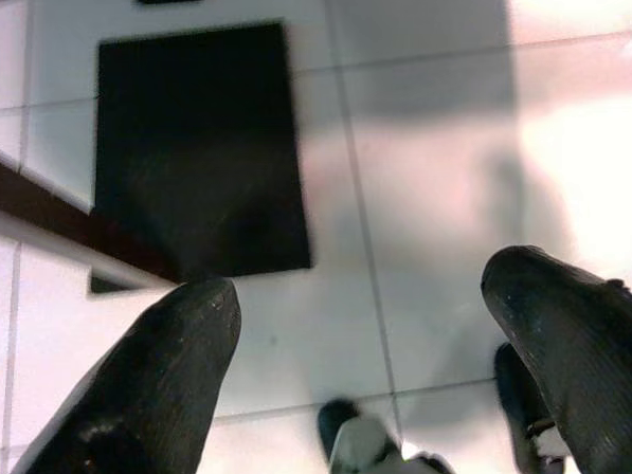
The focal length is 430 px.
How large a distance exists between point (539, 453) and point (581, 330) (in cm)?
61.6

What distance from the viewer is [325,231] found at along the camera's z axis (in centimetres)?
66.1

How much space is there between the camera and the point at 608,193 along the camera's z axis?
2.186 ft

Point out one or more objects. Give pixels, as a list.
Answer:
- white tiled floor (430,139)

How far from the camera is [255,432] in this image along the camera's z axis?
616mm

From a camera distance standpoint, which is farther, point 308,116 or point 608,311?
point 308,116

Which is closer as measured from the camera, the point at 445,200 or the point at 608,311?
the point at 608,311

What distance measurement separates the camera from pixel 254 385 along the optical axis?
624 millimetres

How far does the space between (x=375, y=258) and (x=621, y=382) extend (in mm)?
595

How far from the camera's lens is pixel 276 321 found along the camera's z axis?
64.7 cm

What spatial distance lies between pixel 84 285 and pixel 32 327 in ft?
0.30

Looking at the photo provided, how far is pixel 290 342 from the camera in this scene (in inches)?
25.18

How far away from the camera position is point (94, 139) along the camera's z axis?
0.71m

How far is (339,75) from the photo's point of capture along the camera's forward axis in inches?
29.25

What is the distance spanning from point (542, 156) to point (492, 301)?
690mm

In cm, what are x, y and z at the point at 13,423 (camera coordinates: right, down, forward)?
(-42.1, 26.0, 61.3)

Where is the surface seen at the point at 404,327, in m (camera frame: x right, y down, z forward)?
(0.133, 0.134, 0.636)
